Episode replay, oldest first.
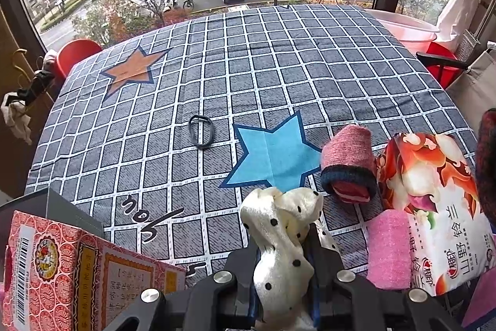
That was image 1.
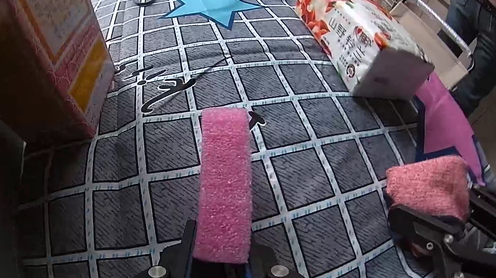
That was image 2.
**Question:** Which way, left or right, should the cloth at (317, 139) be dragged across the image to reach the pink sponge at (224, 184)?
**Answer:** left

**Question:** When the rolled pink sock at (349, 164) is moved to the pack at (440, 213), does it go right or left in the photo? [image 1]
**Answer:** right

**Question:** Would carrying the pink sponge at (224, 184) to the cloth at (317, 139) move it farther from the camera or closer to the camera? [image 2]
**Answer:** farther

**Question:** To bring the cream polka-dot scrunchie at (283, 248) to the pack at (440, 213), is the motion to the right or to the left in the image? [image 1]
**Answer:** right

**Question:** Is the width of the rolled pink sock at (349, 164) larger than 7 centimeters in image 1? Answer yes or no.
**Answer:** no

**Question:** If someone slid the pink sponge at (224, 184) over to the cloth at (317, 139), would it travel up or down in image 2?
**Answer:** up

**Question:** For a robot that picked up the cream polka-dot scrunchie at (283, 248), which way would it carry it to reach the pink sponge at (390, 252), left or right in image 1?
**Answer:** right

